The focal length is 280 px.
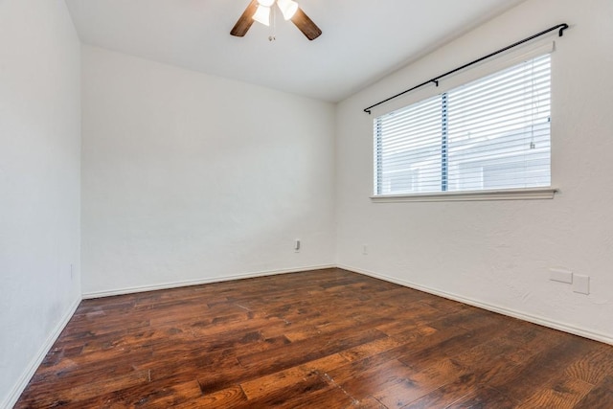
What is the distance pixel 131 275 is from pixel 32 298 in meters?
1.40

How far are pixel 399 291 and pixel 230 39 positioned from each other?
115 inches

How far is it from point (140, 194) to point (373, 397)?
2.73 m

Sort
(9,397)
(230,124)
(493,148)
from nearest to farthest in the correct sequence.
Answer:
(9,397) < (493,148) < (230,124)

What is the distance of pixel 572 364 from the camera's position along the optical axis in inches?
58.4

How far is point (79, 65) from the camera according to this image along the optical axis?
2.53 meters

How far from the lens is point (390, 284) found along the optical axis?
3.12 metres

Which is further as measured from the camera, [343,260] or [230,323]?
[343,260]

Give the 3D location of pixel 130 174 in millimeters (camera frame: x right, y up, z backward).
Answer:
(-1771, 299, -2787)

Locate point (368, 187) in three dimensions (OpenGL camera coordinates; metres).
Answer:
(0.80, 0.22, -3.57)

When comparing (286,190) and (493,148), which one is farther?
(286,190)

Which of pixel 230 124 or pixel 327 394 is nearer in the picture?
pixel 327 394

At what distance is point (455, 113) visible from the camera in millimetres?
2621

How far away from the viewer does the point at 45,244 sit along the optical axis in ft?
5.40

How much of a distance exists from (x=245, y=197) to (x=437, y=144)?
223 centimetres

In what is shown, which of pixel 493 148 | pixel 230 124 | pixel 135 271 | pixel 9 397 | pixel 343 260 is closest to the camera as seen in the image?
pixel 9 397

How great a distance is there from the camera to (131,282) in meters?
2.78

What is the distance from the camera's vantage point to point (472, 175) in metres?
2.49

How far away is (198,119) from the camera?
313 centimetres

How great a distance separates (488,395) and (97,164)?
133 inches

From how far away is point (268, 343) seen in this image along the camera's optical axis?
172cm

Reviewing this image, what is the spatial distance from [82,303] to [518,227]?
146 inches

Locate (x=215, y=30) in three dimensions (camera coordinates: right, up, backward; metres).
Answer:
(-0.79, 1.51, -2.40)
